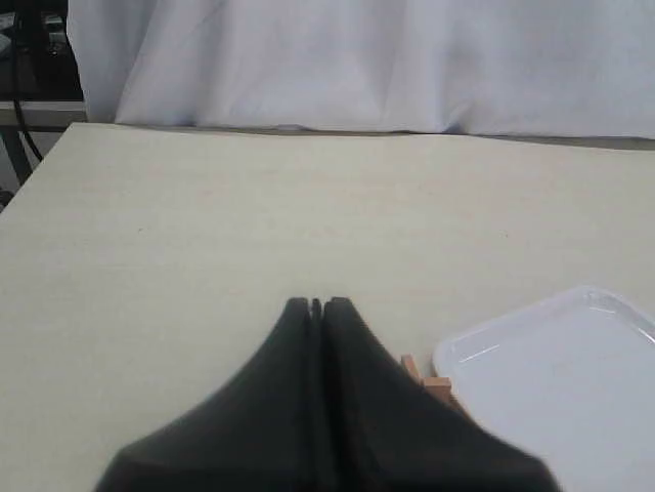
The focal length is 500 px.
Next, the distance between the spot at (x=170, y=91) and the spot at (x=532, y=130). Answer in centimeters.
46.7 centimeters
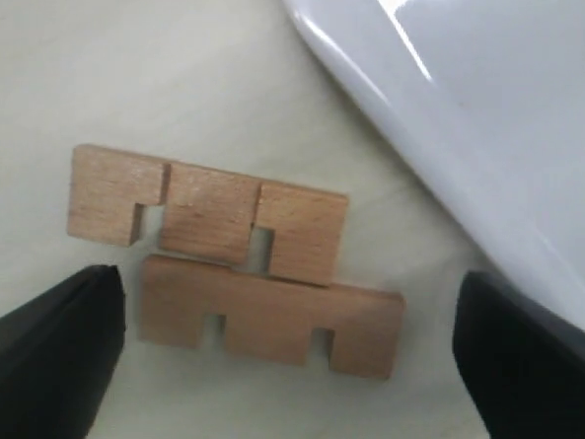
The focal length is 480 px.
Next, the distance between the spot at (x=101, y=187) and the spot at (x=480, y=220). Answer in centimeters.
10.3 centimeters
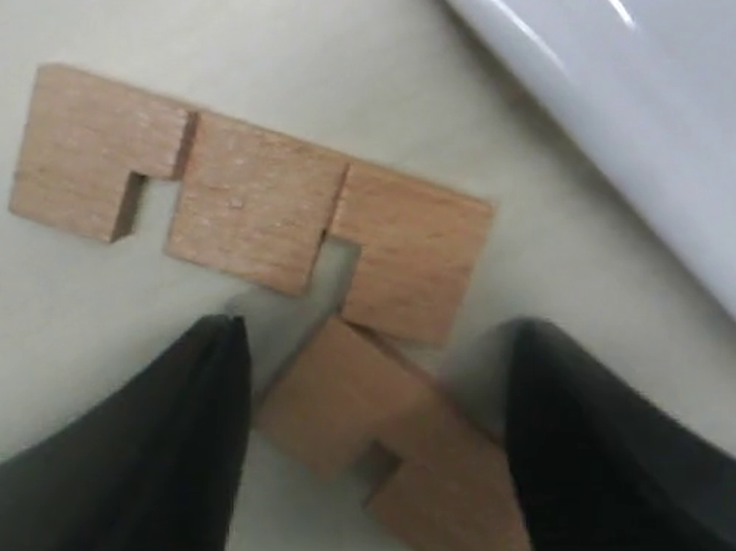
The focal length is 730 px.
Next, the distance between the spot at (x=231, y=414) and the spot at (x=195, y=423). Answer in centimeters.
1.6 centimeters
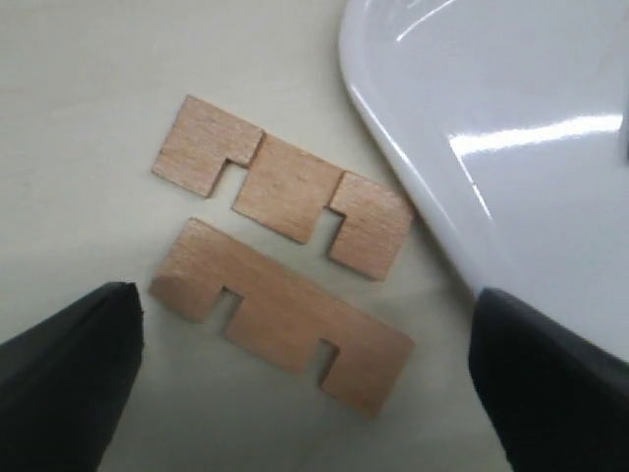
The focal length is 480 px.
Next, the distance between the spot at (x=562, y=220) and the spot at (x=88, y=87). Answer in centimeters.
14.3 centimeters
